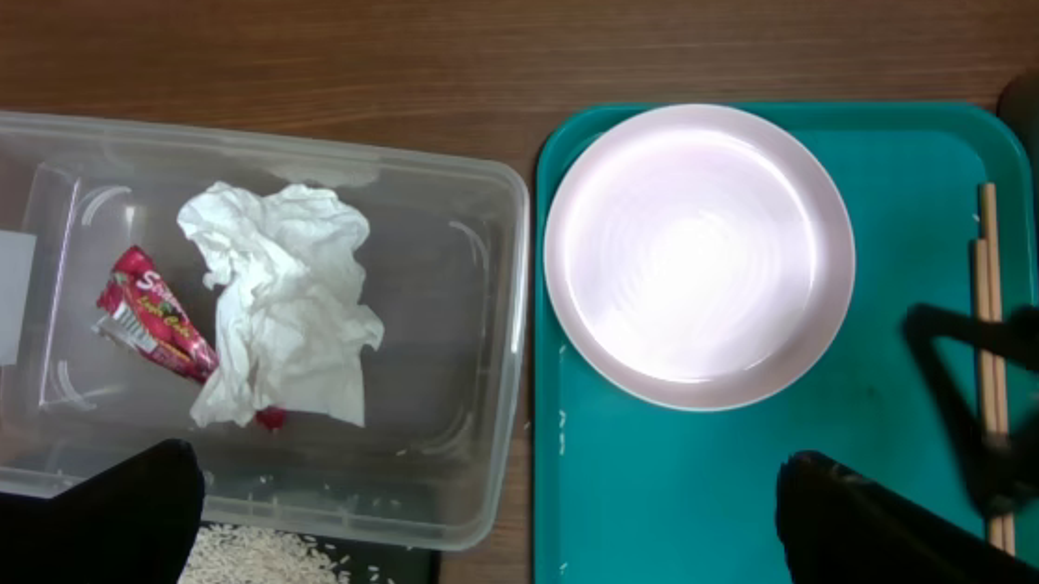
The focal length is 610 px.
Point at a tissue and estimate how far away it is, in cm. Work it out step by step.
Pixel: (277, 240)
Opposite edges: (273, 195), (290, 410)
Apparent size = √((290 − 273)² + (410 − 195)²) = 216 px
True size ≈ 12.7 cm
Distance = focal length × true size / apparent size = 610 × 12.7 / 216 = 35.9 cm
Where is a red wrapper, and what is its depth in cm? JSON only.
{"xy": [145, 324], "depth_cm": 35.2}
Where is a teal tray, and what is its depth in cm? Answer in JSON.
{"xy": [658, 475], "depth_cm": 37.3}
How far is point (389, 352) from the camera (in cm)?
38.6
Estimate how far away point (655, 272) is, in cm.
38.4
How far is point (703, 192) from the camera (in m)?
0.387
